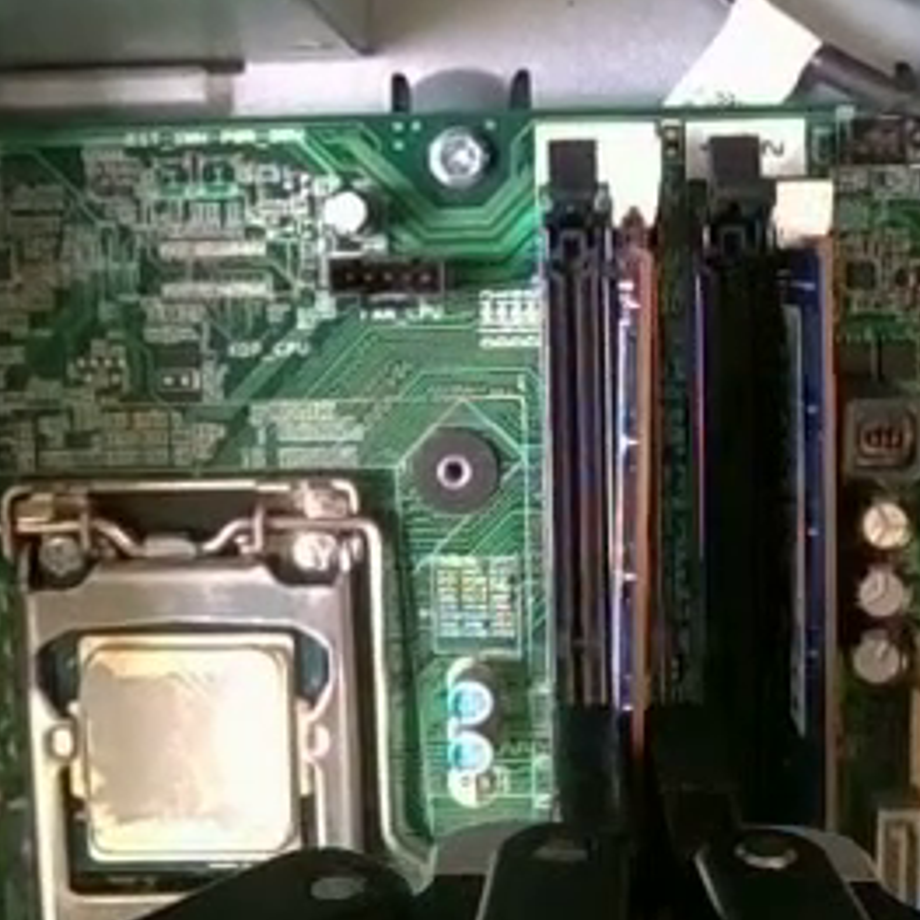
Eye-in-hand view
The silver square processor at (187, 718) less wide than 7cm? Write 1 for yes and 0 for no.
1
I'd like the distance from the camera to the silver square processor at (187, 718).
Maybe 19.2cm.
